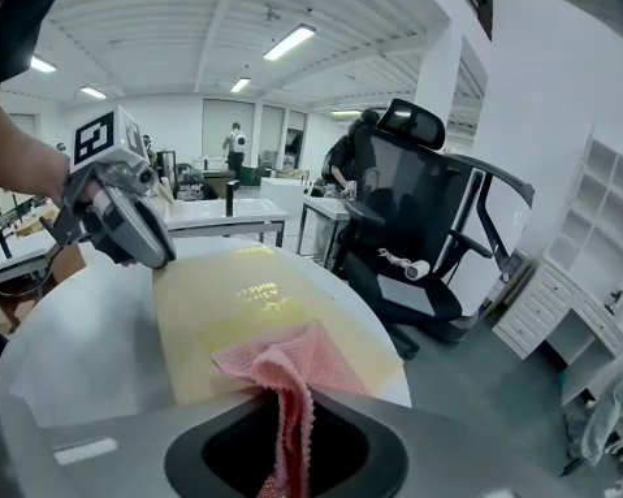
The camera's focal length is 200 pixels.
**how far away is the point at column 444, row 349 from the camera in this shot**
Roughly 1087 mm from the viewpoint.

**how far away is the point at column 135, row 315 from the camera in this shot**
Roughly 174 mm from the viewpoint.

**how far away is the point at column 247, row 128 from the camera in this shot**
Roughly 4837 mm from the viewpoint.

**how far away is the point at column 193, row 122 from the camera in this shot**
Roughly 4113 mm from the viewpoint.

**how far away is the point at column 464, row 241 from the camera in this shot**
Roughly 818 mm from the viewpoint.

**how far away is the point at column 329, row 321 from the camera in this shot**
Roughly 164 mm from the viewpoint.

